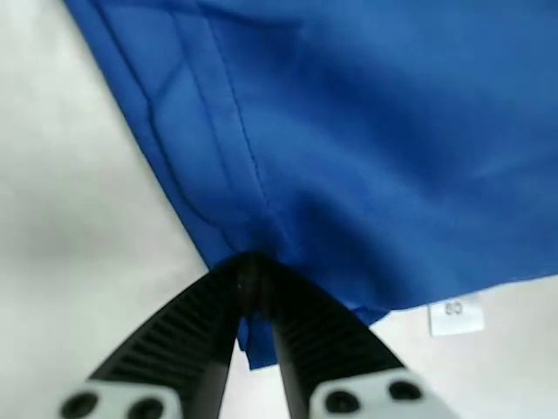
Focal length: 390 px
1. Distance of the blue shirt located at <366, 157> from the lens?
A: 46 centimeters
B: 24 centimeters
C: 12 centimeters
C
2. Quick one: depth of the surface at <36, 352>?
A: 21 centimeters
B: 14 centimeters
B
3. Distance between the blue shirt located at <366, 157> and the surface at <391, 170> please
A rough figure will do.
1 centimeter.
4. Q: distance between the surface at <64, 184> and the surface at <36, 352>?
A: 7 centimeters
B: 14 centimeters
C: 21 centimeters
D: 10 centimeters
A
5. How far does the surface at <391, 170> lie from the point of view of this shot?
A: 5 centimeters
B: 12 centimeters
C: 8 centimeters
B
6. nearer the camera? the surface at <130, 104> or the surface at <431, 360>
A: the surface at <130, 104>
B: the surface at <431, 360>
A
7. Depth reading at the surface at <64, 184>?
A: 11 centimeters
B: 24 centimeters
A
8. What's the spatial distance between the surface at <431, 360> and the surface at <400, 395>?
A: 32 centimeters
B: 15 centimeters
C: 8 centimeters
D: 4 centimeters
C
